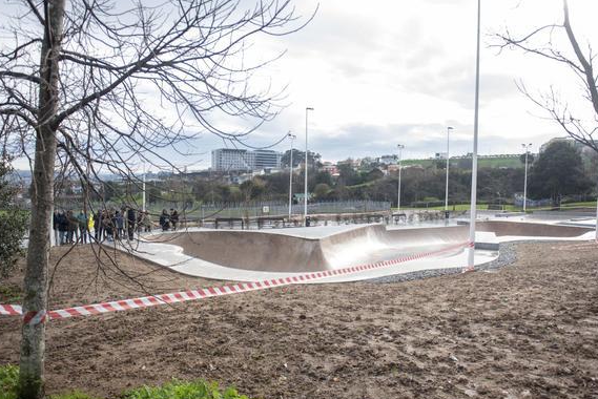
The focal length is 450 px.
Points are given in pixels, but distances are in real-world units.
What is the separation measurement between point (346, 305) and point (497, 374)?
12.2ft

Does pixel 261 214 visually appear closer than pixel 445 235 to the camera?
No

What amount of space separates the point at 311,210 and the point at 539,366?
4381 centimetres

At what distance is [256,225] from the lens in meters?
31.8

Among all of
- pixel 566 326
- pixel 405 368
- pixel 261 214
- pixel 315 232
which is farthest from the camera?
pixel 261 214

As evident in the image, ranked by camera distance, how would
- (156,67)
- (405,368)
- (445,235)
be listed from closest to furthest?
1. (156,67)
2. (405,368)
3. (445,235)

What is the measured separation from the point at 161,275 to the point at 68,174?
28.2 feet

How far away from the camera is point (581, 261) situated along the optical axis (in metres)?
13.3

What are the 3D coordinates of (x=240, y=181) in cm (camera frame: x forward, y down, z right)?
(546, -22, -71)

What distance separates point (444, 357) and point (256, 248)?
14.4 metres

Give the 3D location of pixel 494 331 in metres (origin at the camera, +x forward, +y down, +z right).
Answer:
(6.31, 1.85, 2.74)

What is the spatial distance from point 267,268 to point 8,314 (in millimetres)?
10631

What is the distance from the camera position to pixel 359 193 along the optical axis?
7426 cm

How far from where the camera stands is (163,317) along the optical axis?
25.5 ft

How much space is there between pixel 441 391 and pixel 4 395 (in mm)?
4471

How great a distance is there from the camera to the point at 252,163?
4835 mm

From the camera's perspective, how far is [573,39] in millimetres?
7588

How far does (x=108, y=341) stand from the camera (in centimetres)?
652

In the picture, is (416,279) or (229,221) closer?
(416,279)

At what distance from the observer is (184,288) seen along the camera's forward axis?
1080 cm

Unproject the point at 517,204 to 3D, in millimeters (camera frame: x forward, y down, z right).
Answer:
(72772, 784, 35162)

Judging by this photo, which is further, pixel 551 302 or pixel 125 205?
pixel 551 302

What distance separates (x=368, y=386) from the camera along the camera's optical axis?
15.2ft
